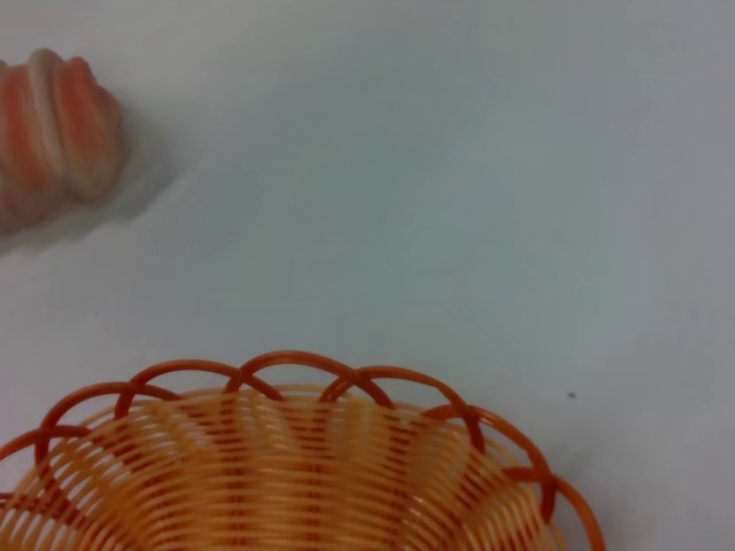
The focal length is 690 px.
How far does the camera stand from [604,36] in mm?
311

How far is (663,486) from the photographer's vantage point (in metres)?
0.23

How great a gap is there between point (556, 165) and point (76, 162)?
0.19 meters

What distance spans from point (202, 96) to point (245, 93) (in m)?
0.02

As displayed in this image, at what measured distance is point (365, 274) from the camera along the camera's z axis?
0.900ft

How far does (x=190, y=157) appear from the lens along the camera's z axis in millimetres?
310

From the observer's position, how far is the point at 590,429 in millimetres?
237

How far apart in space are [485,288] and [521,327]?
0.067ft

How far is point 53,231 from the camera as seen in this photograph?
0.30m

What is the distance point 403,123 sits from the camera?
0.30m

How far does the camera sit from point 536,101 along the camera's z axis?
0.30 m

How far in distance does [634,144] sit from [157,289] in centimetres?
20.4

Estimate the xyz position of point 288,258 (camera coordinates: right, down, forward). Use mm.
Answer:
(-35, -7, 283)

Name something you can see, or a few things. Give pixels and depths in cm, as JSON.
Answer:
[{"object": "bread", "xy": [52, 127], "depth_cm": 26.7}]

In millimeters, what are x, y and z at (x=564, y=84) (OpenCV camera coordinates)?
(82, -84, 303)
